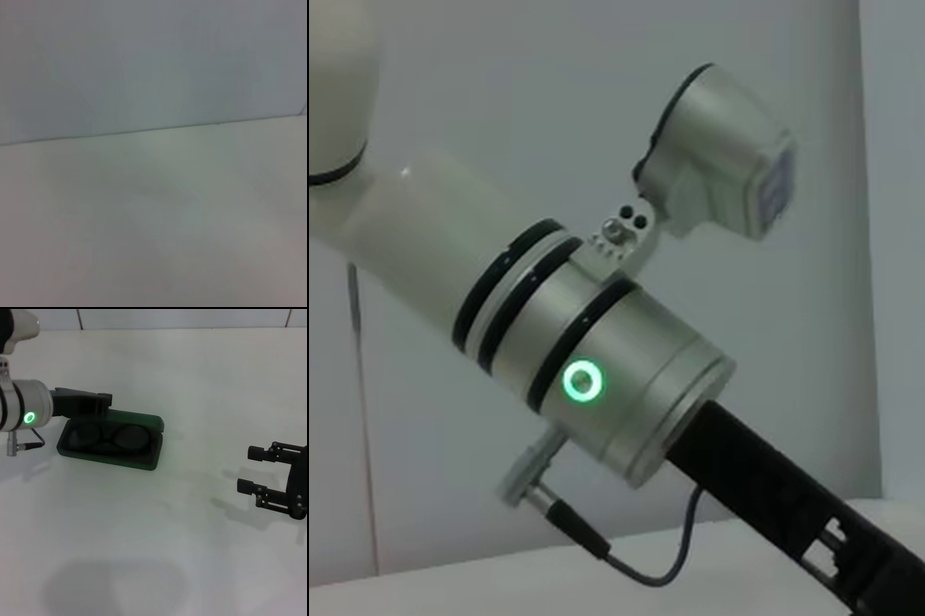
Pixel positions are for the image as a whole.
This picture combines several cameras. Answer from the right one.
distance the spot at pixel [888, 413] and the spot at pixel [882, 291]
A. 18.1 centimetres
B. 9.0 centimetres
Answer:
B.
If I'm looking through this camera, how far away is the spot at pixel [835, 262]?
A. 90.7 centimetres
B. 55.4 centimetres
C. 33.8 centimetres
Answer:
A.
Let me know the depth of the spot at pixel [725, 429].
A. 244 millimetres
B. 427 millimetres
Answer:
B.
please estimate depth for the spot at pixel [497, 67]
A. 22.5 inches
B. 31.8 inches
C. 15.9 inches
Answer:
B.
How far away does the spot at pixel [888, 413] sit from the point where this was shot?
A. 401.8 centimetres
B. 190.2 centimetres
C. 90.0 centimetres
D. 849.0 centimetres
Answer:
C.
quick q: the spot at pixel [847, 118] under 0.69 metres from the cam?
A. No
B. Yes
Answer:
A.
